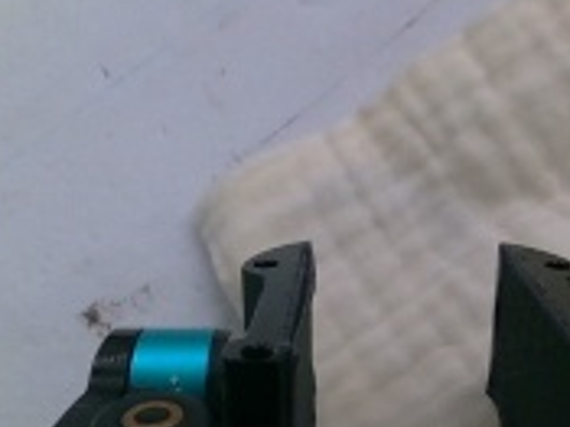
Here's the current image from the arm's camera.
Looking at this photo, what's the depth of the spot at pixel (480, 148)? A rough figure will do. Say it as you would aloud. Six inches.
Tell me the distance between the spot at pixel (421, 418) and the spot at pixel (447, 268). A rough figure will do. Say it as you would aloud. One inch.
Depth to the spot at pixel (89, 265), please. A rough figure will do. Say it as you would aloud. Five inches.
